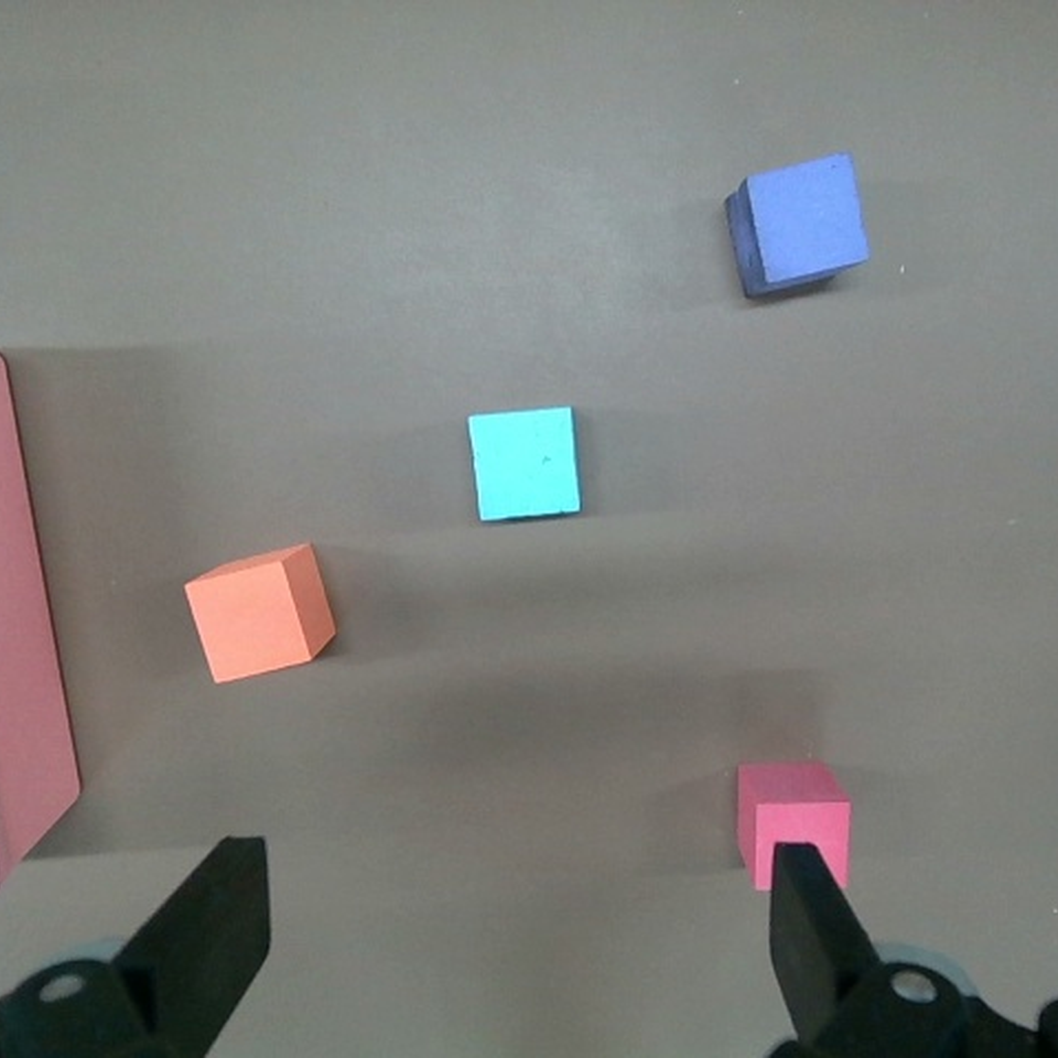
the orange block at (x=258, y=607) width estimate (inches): 3.1
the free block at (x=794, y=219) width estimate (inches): 2.9
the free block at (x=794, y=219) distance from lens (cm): 46.3
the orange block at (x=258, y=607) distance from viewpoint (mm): 496
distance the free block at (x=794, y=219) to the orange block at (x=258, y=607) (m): 0.372
